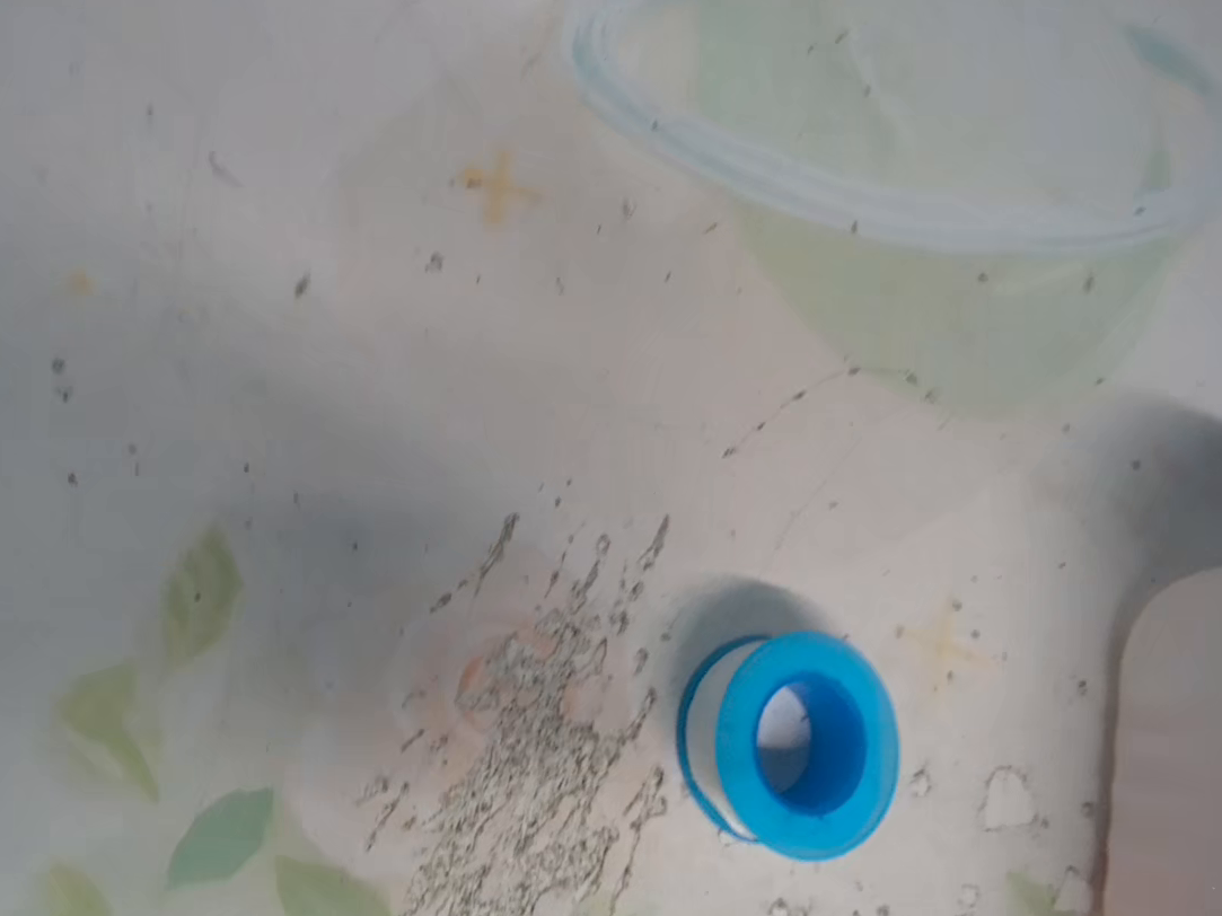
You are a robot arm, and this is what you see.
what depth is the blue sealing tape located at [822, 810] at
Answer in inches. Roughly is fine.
It's about 8 inches away.
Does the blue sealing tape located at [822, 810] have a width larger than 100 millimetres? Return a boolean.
False
